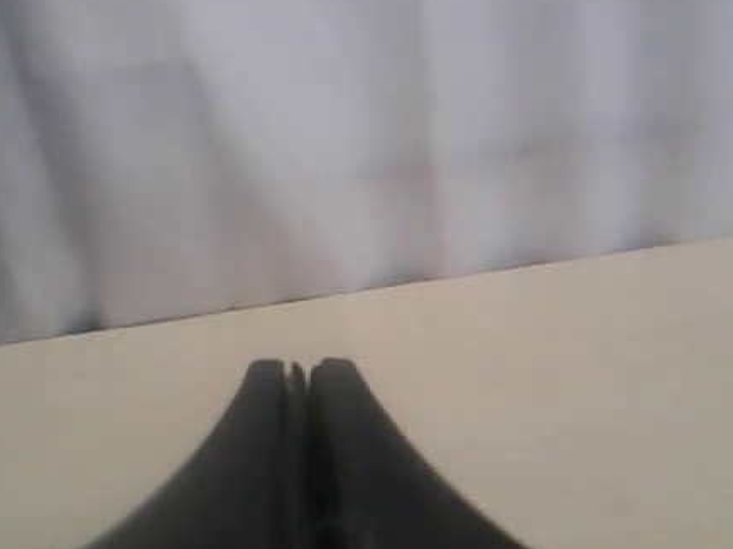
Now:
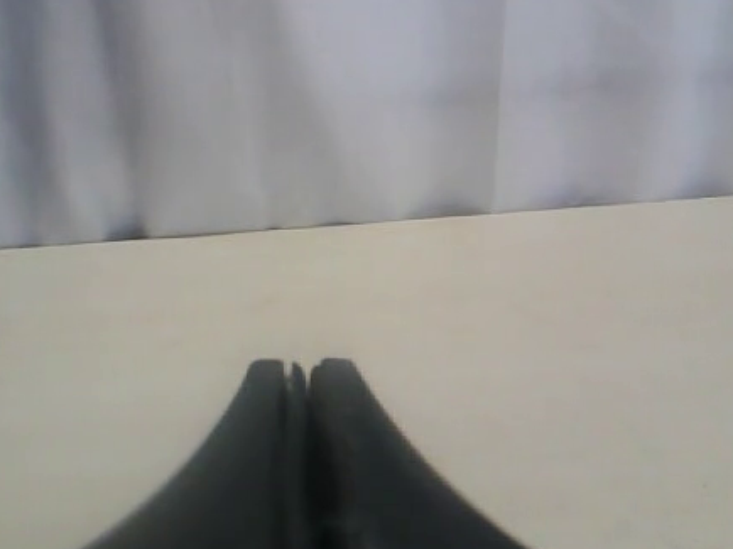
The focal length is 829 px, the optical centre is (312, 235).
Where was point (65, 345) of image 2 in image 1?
[21, 449]
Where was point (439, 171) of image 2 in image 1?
[387, 241]
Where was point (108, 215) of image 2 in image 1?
[64, 310]
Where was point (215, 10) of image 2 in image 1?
[156, 103]
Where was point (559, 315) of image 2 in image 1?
[512, 377]
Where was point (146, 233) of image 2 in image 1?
[104, 325]
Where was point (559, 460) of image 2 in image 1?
[519, 528]
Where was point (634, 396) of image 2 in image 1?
[588, 455]
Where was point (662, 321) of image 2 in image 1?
[611, 376]
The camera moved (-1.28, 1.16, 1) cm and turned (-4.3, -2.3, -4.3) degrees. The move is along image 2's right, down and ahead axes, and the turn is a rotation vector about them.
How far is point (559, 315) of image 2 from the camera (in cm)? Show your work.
In image 1: (512, 377)
Lens distortion: small
Without the rotation = (512, 377) rotated by (4.3, 2.3, 4.3) degrees = (536, 331)
Parallax in x = 536 - 559 = -23 px
Pixels from centre = 536 - 312 = 224 px
Depth = (focal length * move right - pixels from centre * move ahead) / parallax = (829 * (-1.28) - 224 * 1) / (-23) = (-1061.12 - 224) / (-23) = -1285.12 / (-23) = 55.9 cm
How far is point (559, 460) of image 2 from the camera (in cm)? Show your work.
In image 1: (519, 528)
Lens distortion: small
Without the rotation = (519, 528) rotated by (4.3, 2.3, 4.3) degrees = (529, 478)
Parallax in x = 529 - 559 = -30 px
Pixels from centre = 529 - 312 = 217 px
Depth = (focal length * move right - pixels from centre * move ahead) / parallax = (829 * (-1.28) - 217 * 1) / (-30) = (-1061.12 - 217) / (-30) = -1278.12 / (-30) = 42.6 cm
